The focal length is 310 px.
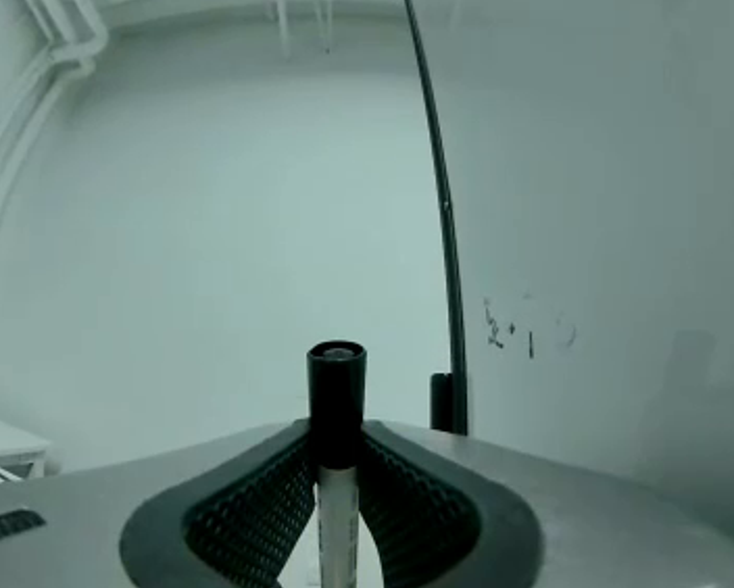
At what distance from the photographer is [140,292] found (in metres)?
1.340

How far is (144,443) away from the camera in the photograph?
1187 millimetres

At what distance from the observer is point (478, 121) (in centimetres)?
17.4

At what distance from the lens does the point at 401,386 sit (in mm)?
1377

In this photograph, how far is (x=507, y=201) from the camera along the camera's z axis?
14.9 centimetres

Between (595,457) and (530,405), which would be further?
(530,405)

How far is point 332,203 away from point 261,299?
1.987ft

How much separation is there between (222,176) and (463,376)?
1733 millimetres

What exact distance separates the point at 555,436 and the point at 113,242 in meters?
1.946

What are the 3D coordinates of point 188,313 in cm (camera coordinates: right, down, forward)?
(-83.1, 10.7, 134.8)

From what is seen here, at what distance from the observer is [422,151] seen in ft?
5.626

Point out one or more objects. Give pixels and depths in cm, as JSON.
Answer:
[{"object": "whiteboard marker", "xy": [334, 530], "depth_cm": 11.8}]

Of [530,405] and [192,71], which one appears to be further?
[192,71]

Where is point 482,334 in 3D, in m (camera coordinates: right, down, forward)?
(0.066, 0.024, 0.179)

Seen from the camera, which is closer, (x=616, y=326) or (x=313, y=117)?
(x=616, y=326)

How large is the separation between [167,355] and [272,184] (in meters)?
1.008

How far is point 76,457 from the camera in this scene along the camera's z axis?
1112mm

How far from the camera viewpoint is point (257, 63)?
1800 millimetres
